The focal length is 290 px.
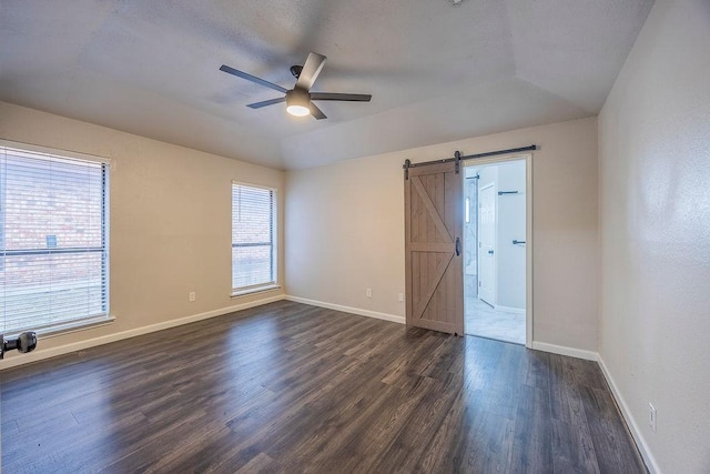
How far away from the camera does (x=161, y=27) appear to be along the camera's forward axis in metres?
2.15

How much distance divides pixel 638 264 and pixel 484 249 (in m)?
3.90

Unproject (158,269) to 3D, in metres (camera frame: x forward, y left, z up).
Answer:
(3.89, 2.62, -0.43)

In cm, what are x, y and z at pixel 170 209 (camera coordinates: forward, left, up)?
(400, 253, 38)

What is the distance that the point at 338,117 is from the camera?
381 cm

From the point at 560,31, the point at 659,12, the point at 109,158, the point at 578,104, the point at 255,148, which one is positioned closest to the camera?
the point at 659,12

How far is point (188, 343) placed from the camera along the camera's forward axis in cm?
341

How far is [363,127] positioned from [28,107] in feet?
11.6

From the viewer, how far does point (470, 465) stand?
5.42ft

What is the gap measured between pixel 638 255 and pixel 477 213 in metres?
4.23

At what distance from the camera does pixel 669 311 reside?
1.45 metres

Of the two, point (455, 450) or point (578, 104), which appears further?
point (578, 104)

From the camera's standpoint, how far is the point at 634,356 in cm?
192

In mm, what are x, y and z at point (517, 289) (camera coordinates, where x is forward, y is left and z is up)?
(4758, -2645, -849)

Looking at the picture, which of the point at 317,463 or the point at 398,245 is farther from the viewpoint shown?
the point at 398,245

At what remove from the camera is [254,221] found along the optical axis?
522cm

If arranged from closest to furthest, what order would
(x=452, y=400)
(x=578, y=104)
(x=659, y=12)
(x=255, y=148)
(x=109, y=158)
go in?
(x=659, y=12) < (x=452, y=400) < (x=578, y=104) < (x=109, y=158) < (x=255, y=148)

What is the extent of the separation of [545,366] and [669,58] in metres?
2.56

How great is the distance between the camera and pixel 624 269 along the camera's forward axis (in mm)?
2145

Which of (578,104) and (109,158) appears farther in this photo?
(109,158)

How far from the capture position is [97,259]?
11.3 ft

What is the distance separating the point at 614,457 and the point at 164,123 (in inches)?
199

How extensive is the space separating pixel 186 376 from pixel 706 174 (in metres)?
3.59
